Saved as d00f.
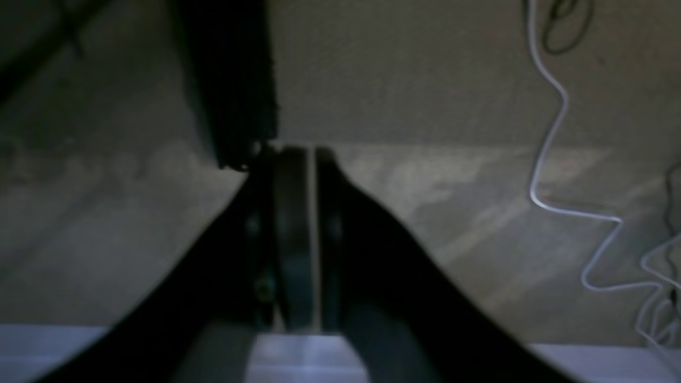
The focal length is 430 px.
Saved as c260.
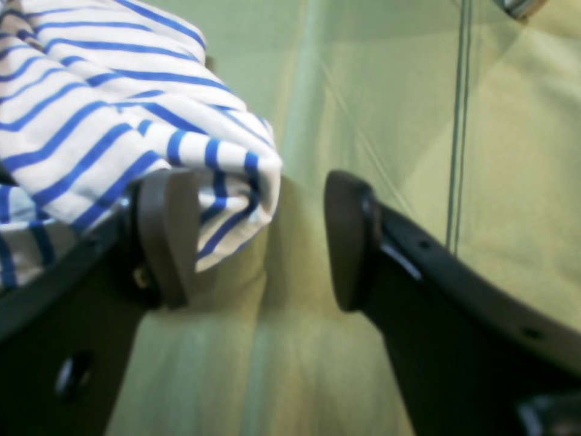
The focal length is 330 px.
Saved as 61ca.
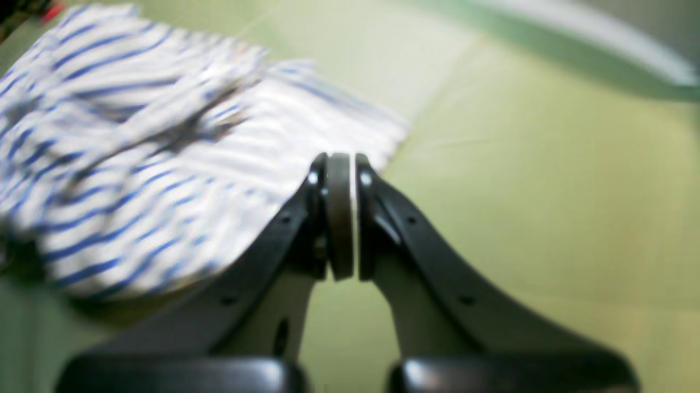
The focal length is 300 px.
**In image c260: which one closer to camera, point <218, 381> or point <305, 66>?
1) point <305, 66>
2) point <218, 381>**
2

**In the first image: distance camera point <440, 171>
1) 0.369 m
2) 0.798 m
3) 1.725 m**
2

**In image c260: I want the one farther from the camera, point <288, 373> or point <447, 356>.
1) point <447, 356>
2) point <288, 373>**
2

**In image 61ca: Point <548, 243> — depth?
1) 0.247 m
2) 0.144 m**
1

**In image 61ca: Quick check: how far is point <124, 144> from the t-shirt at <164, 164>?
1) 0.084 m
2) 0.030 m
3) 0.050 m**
2

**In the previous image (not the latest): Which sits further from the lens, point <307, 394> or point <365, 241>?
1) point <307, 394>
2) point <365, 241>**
1

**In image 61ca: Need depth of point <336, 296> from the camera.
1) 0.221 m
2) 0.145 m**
1

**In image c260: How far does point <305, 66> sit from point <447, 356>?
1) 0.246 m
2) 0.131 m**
1

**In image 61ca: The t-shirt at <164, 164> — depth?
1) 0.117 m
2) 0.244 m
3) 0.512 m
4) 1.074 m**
2

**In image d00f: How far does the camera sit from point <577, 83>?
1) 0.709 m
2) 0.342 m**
1

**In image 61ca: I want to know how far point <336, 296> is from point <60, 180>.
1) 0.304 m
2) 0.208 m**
2

